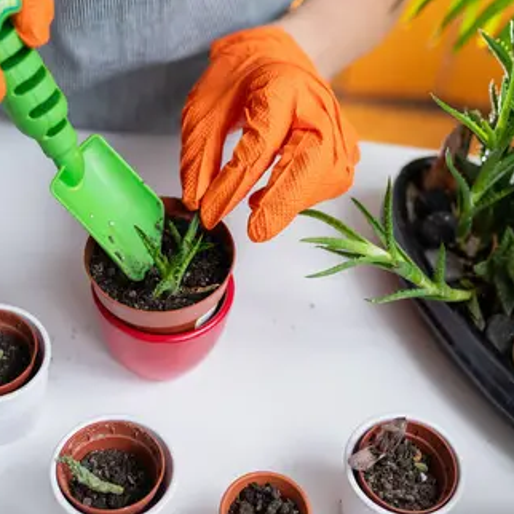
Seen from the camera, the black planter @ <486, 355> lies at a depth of 33.3 in.
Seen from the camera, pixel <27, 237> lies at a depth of 36.7 in.
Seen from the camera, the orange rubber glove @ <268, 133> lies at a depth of 33.0 in.
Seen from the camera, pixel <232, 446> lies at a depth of 33.0 in.
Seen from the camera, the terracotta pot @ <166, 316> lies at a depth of 31.8 in.
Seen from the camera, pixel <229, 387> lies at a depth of 34.2 in.
